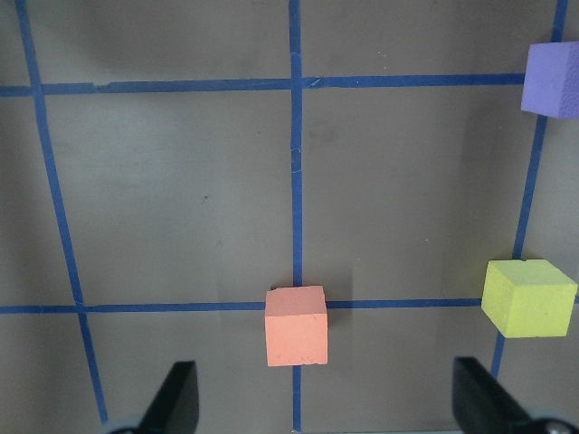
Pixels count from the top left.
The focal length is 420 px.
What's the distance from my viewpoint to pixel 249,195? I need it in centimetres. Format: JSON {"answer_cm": 43.2}
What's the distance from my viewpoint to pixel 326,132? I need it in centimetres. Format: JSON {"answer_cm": 41.1}
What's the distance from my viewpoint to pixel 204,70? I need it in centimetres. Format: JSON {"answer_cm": 39.1}
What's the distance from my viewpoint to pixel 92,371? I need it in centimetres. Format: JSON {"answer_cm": 50.7}
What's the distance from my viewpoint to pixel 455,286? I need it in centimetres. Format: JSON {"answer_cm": 46.8}
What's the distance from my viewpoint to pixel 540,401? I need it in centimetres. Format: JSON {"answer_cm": 52.3}
